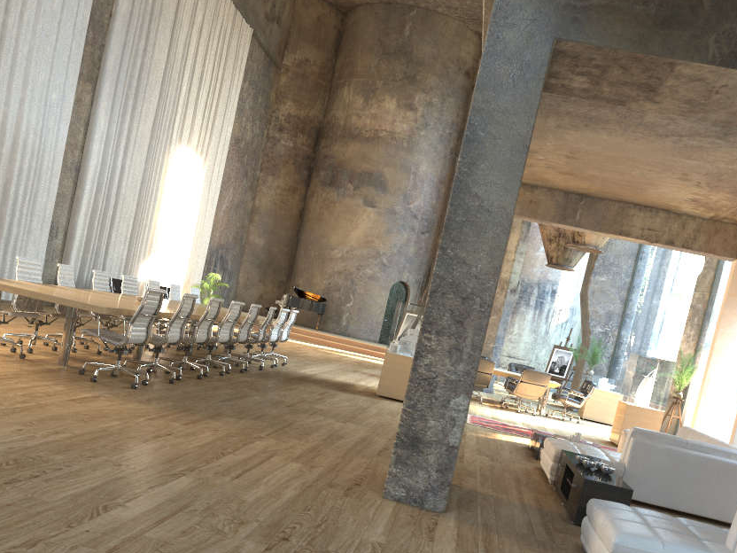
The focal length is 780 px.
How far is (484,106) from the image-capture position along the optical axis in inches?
213

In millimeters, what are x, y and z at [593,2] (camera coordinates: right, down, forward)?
(1465, -1771, 5373)

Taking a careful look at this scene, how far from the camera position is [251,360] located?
12.9 metres

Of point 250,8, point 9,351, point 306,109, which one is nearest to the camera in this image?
point 9,351

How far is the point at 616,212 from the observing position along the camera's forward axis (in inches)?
502

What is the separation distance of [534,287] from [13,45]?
17554 mm

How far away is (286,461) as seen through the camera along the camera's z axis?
5816 mm

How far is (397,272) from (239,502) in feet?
75.1

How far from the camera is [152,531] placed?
3571 millimetres

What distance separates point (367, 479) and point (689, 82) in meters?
3.63

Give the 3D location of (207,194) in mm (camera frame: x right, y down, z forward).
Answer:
(-4625, -2322, 22827)

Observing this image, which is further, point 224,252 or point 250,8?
point 224,252

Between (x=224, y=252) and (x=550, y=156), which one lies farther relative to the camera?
(x=224, y=252)

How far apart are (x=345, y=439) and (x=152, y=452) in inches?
103

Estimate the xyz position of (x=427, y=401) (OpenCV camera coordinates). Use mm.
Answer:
(406, 856, 5307)

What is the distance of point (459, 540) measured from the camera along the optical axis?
4607 millimetres

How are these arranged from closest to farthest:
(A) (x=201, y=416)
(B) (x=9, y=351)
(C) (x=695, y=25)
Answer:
(C) (x=695, y=25) → (A) (x=201, y=416) → (B) (x=9, y=351)

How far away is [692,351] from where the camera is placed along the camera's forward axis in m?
16.4

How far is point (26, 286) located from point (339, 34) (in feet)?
76.8

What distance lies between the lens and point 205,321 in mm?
9704

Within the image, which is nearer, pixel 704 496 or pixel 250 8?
pixel 704 496

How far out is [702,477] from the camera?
7.21 m

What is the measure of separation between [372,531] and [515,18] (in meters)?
3.47
